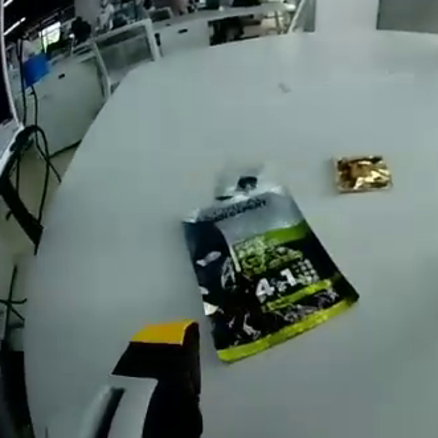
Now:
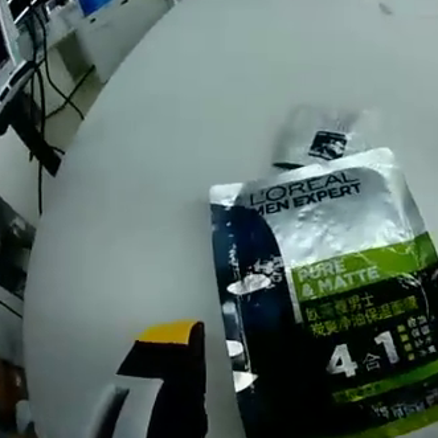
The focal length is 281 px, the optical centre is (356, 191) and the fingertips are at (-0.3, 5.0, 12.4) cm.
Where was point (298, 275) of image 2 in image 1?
[235, 248]
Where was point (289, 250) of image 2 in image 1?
[229, 237]
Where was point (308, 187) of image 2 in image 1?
[237, 206]
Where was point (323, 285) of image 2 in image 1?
[249, 250]
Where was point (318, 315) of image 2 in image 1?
[248, 265]
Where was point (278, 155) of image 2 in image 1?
[218, 192]
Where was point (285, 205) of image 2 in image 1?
[225, 216]
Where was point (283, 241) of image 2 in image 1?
[226, 233]
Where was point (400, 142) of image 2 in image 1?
[288, 177]
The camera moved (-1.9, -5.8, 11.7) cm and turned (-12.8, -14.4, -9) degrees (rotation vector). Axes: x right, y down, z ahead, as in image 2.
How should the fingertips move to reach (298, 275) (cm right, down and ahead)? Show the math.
Match in image 1: (235, 248)
Lens distortion: large, but it mostly cancels out here
With the camera's turn undone = (235, 248) rotated by (12.8, 14.4, 9) degrees = (311, 170)
Parallax in y = 170 − 275 = -105 px
Pixels from centre = 170 − 191 = -21 px
Depth = (focal length × move down − pixels from centre × move ahead) / parallax = (281 × (-5.8) − (-21) × 11.7) / (-105) = (-1629.8 − (-245.7)) / (-105) = -1384.1 / (-105) = 13.2 cm
Right of the camera ≈ -2.8 cm
Down from the camera ≈ 4.1 cm
From the fingertips = (right, down, depth) − fingertips = (-2.8, 4.1, 13.2) − (-0.3, 5.0, 12.4) = (-2.5, -0.9, 0.8) cm
Between the fingers? maybe
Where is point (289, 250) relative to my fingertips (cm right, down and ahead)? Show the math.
Match in image 1: (229, 237)
Lens distortion: large, but it mostly cancels out here
With the camera's turn undone = (229, 237) rotated by (12.8, 14.4, 9) degrees = (307, 159)
Parallax in y = 159 − 250 = -91 px
Pixels from centre = 159 − 191 = -32 px
Depth = (focal length × move down − pixels from centre × move ahead) / parallax = (281 × (-5.8) − (-32) × 11.7) / (-91) = (-1629.8 − (-374.4)) / (-91) = -1255.4 / (-91) = 13.8 cm
Right of the camera ≈ -3.4 cm
Down from the camera ≈ 3.0 cm
From the fingertips = (right, down, depth) − fingertips = (-3.4, 3.0, 13.8) − (-0.3, 5.0, 12.4) = (-3.1, -2.0, 1.4) cm
Between the fingers? no
